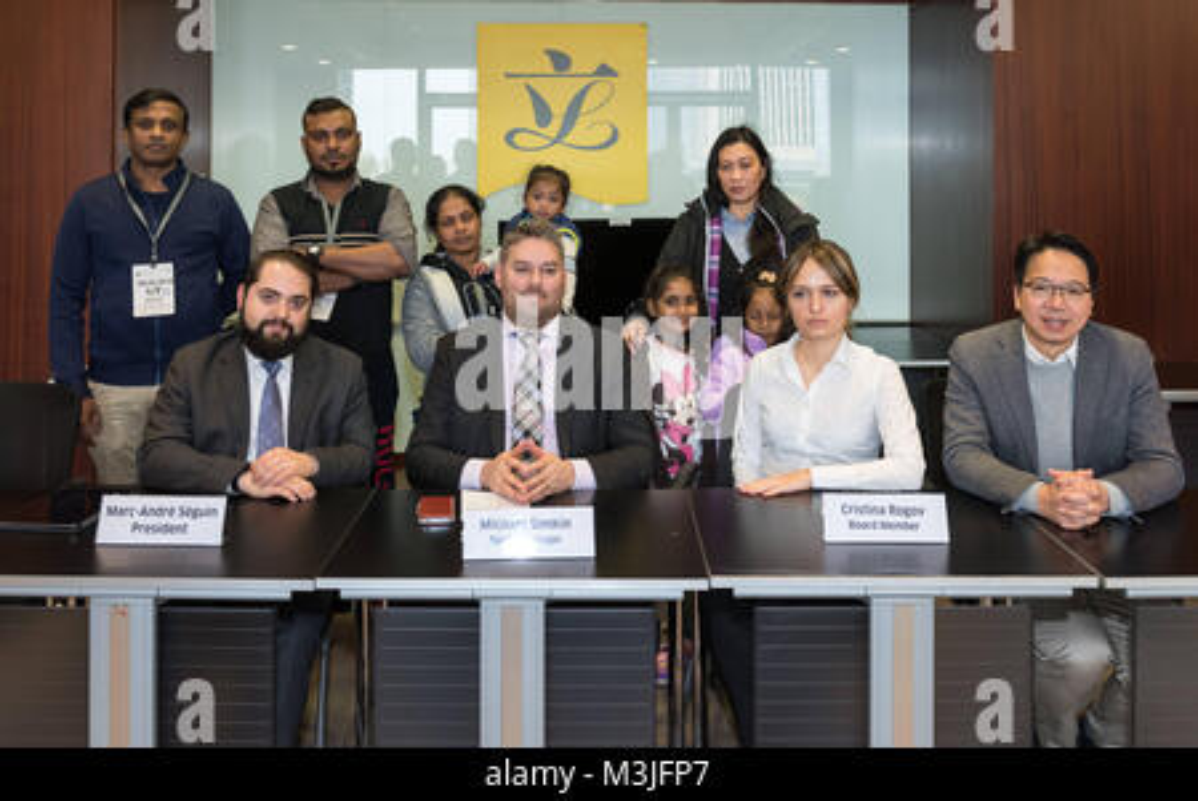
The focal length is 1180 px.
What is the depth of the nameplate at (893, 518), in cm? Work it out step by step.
Opposite edges: (821, 518), (948, 518)
Actual size ≈ 24.7 cm
Size in the image = 948 - 821 = 127 px
Depth = focal length × actual size / size in the image = 1180 × 24.7 / 127 = 229.5 cm
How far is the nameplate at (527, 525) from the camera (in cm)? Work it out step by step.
Opposite edges: (461, 525), (595, 525)
Actual size ≈ 24.9 cm
Size in the image = 595 - 461 = 134 px
Depth = focal length × actual size / size in the image = 1180 × 24.9 / 134 = 219.3 cm
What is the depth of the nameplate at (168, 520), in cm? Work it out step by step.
Opposite edges: (97, 519), (225, 521)
Actual size ≈ 24.9 cm
Size in the image = √((225 - 97)² + (521 - 519)²) = 128 px
Depth = focal length × actual size / size in the image = 1180 × 24.9 / 128 = 229.5 cm
